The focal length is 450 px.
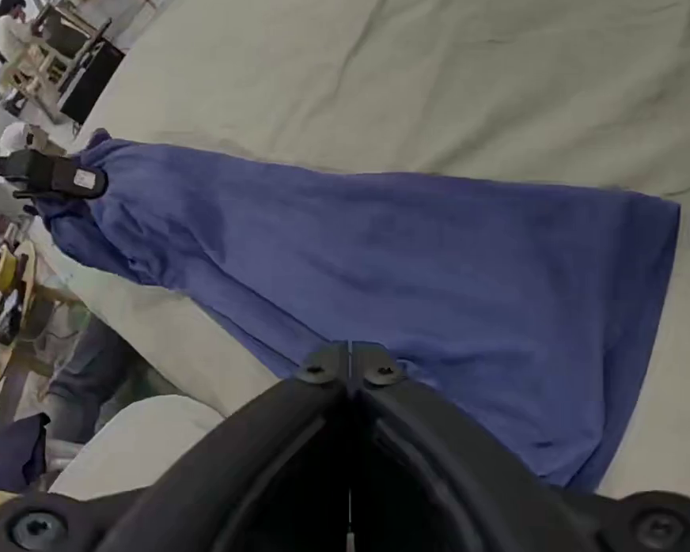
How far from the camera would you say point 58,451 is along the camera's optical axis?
2.181 feet

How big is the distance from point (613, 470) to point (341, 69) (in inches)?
16.00

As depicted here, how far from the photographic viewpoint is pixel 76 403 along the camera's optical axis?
103.5 cm

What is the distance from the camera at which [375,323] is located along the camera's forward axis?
290 mm

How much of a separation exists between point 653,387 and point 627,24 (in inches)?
9.53

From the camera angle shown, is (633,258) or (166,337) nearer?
(633,258)

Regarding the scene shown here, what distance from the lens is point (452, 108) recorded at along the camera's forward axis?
31.9cm

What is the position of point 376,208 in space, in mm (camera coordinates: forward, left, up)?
(306, -22, 46)

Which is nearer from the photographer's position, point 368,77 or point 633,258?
point 633,258

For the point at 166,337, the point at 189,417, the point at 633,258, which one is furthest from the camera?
the point at 166,337

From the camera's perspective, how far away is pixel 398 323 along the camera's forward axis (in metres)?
0.282

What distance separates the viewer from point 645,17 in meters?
0.234

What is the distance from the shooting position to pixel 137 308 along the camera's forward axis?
1.603 ft

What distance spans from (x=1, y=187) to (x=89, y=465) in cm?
27.9

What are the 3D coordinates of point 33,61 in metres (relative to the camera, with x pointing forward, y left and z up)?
(2.879, 2.667, 1.615)

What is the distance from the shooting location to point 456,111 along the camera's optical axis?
31.6 centimetres

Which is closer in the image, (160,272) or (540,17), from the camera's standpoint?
(540,17)

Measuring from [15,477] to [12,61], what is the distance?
3.701m

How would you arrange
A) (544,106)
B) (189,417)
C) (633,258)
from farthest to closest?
(189,417)
(544,106)
(633,258)

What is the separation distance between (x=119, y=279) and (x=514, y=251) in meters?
0.484

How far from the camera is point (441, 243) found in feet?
0.908

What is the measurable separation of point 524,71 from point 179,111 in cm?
51.6

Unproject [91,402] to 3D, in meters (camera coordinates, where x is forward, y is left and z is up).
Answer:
(1.072, 0.657, -0.375)
